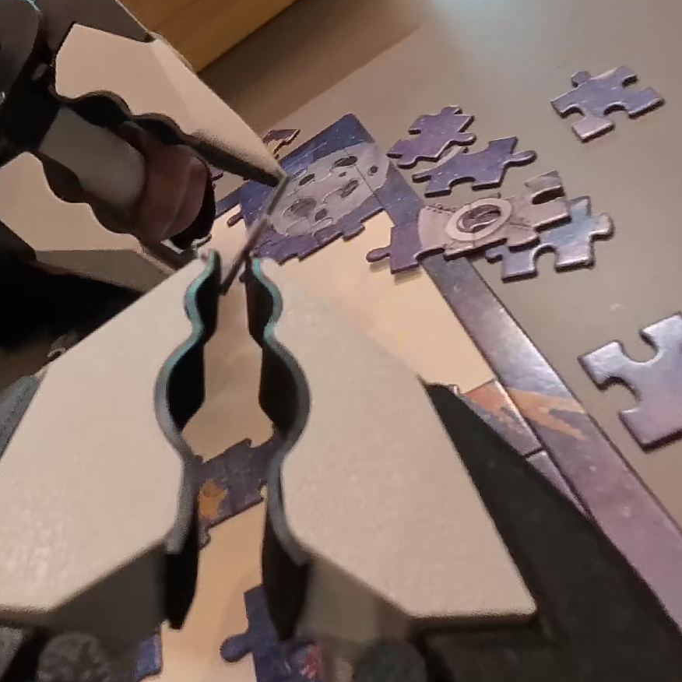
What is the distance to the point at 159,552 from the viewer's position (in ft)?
0.224

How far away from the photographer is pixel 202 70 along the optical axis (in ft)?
1.740

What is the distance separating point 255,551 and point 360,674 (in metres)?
0.141

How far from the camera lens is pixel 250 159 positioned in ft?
0.534

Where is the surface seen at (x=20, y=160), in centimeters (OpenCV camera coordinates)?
(-10.9, -6.1, 19.3)

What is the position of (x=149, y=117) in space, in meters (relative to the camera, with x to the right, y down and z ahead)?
(-0.056, -0.065, 0.172)

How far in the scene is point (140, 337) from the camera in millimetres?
99

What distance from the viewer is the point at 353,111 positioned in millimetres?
345

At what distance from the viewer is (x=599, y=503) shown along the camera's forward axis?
161 mm

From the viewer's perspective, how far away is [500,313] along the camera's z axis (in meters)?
0.210

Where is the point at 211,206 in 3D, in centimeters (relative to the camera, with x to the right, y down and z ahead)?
(-6.5, -6.6, 29.4)

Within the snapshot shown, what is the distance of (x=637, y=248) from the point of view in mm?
203

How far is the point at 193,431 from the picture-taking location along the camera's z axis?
0.242 metres
